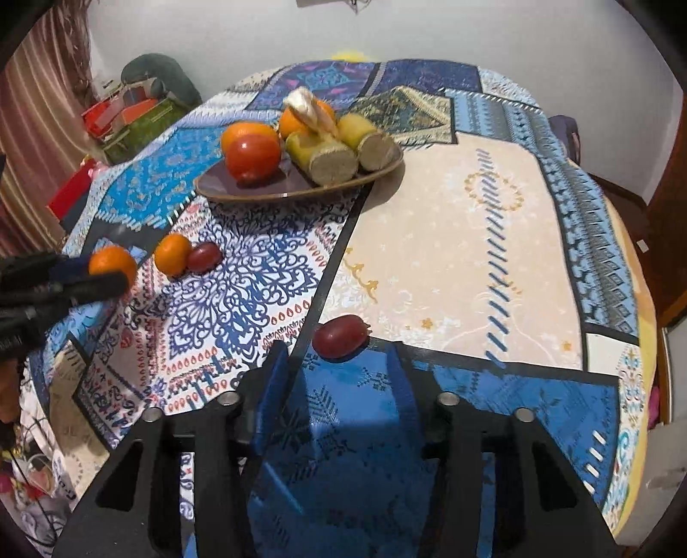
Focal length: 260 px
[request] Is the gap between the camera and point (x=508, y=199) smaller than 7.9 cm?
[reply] No.
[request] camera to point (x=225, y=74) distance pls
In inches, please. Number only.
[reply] 40.1
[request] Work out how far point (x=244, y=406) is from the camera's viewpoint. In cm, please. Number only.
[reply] 7.4
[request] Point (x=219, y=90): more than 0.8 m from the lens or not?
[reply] Yes.
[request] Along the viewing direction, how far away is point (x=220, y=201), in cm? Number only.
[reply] 16.8
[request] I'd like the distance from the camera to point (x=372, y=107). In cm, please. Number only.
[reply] 31.0
